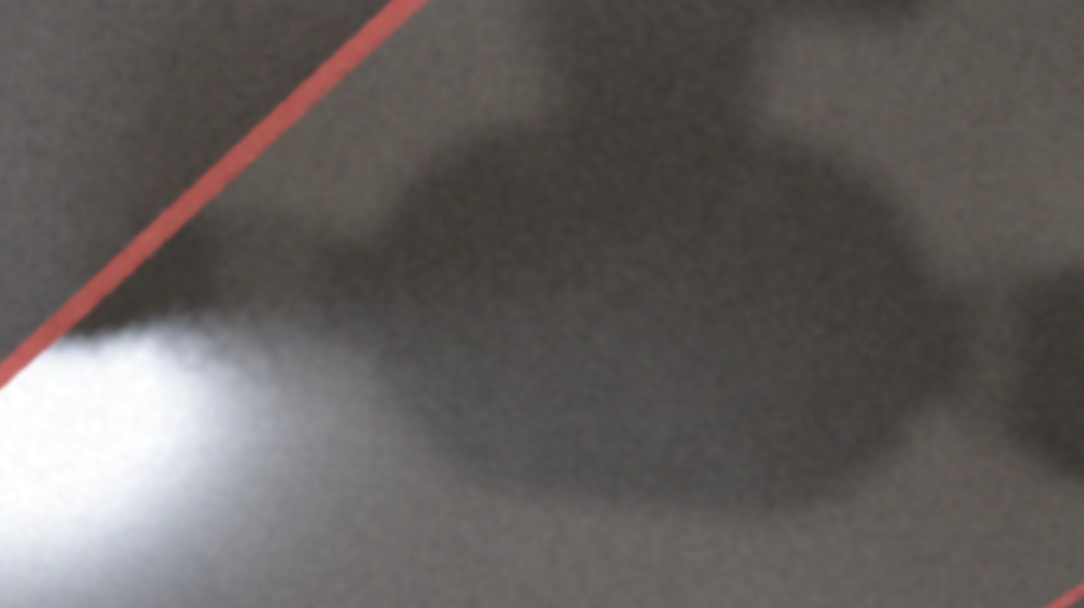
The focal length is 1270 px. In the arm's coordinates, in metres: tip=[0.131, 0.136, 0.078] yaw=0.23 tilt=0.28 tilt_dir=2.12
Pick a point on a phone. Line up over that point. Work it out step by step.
Phone: pixel (669, 308)
Going straight down, the gripper lands at: (494, 412)
Error right in the image ≈ 0.014 m
Error up in the image ≈ 0.010 m
Image right, in the arm's axes = (cos(yaw), sin(yaw)) = (cos(0.23), sin(0.23)) = (0.974, 0.228)
Image up, in the arm's axes = (-sin(yaw), cos(yaw)) = (-0.228, 0.974)
Move = error right · image right + error up · image up = 0.014 · (0.974, 0.228) + 0.010 · (-0.228, 0.974) = (0.011, 0.013) m
Target = tip + move = (0.131, 0.136) + (0.011, 0.013) = (0.142, 0.149) m
Length of the move = √(0.011² + 0.013²) = 0.017 m
Lined up to begin with (within 0.02 m)? 0.017 < 0.02, so yes
